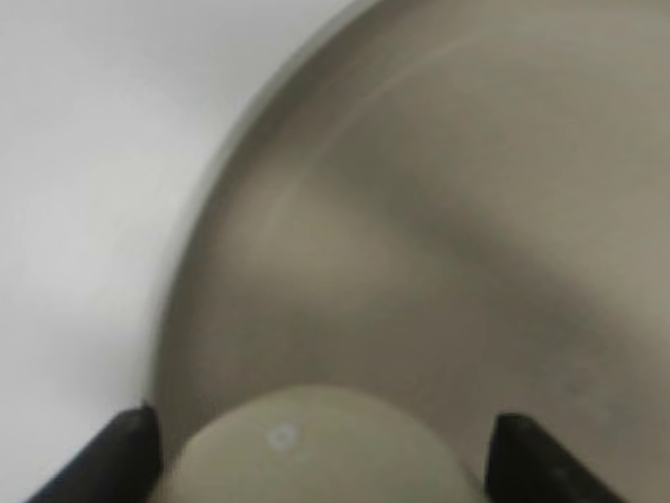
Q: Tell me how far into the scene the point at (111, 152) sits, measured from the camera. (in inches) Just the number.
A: 8.4
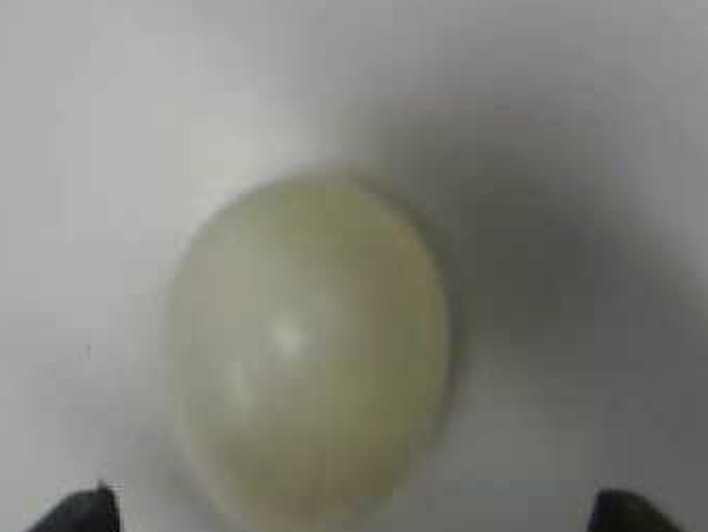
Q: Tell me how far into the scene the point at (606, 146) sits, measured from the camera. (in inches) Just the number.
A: 6.7
